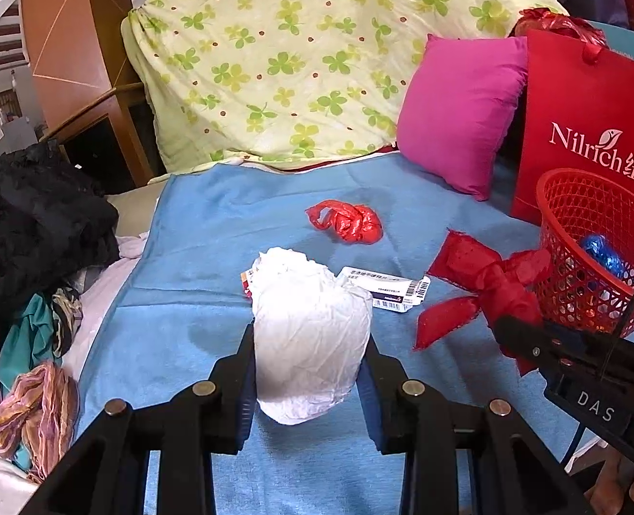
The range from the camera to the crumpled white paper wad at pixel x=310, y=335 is 95 mm.
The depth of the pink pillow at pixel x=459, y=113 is 490 mm.
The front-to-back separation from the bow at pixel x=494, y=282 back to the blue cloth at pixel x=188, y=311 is 256 mm.
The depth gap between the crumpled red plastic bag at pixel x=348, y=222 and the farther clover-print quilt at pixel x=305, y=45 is 399 mm.
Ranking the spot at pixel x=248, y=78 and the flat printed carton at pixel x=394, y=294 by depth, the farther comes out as the spot at pixel x=248, y=78.
